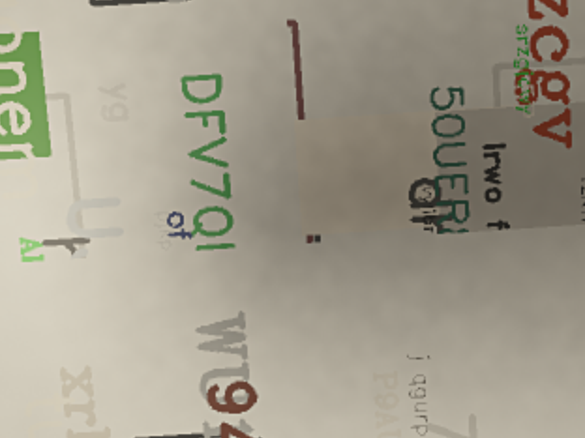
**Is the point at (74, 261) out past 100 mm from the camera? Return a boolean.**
True

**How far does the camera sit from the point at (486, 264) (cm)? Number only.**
22.1

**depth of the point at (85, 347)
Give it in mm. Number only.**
224

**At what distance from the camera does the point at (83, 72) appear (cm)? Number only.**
21.5

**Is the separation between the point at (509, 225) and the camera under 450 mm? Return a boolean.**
True

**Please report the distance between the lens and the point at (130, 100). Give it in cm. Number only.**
21.6

